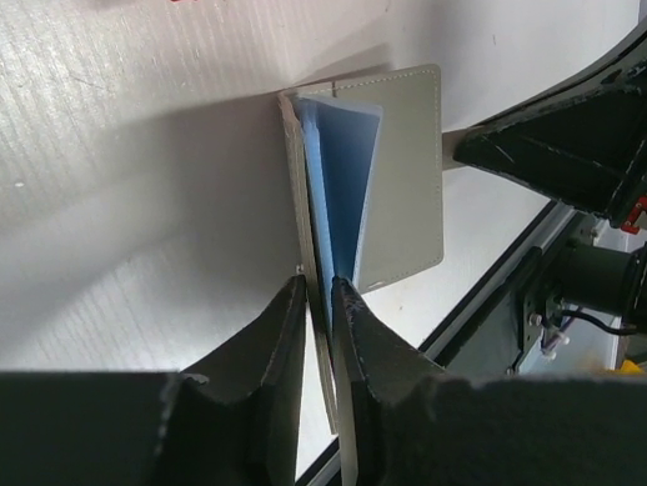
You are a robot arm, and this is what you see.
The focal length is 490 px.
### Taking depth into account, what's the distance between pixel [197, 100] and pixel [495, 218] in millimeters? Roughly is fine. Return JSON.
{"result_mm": 277}

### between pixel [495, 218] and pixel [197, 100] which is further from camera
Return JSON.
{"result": "pixel [495, 218]"}

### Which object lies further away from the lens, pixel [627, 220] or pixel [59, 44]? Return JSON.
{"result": "pixel [627, 220]"}

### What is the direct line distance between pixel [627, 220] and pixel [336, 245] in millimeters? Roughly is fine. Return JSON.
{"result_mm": 158}

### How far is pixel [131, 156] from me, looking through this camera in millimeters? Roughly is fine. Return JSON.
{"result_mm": 152}

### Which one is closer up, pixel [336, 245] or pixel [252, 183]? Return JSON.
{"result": "pixel [336, 245]"}

